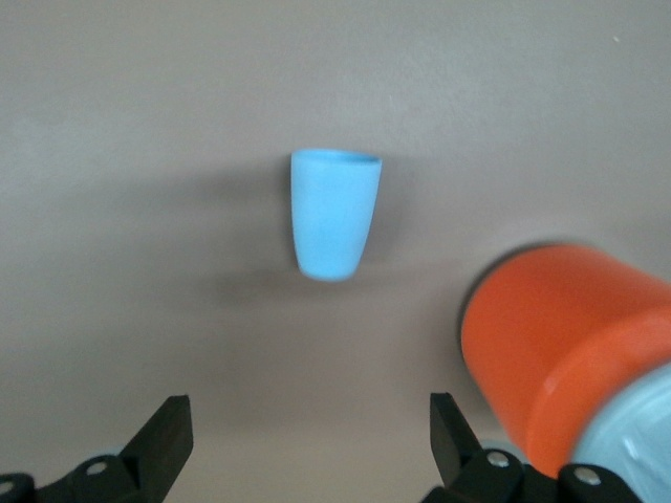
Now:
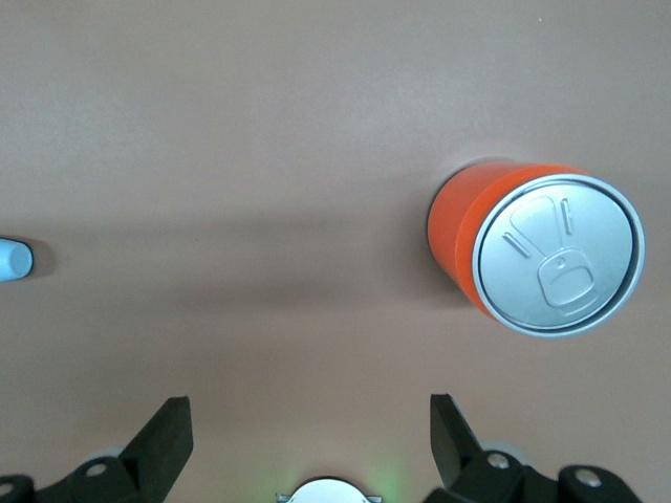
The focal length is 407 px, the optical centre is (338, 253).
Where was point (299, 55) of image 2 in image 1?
[259, 113]
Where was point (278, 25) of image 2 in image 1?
[224, 72]
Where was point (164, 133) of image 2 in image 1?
[76, 233]
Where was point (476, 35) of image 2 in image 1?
[520, 69]
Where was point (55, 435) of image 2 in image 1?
out of view
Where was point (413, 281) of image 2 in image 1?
hidden
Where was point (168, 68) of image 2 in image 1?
[70, 143]
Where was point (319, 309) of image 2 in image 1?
[314, 446]
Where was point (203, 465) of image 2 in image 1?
out of view
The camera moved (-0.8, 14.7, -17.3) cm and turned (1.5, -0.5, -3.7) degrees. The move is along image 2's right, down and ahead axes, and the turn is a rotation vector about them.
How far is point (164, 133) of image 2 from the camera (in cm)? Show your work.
Same point in image 1: (76, 233)
Lens distortion: small
Without the rotation = (76, 233) rotated by (-1.5, 0.5, 3.7) degrees = (83, 227)
Shift in y = 227 - 133 = 94 px
Pixels from centre = 227 - 253 = -26 px
Depth = (focal length × move down - pixels from centre × move ahead) / shift = (407 × 14.7 - (-26) × (-17.3)) / 94 = (5982.9 - 449.8) / 94 = 5533.1 / 94 = 58.9 cm
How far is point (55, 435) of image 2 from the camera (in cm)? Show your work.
Same point in image 1: out of view, so can't triangulate
Depth by eye ≈ 71.8 cm
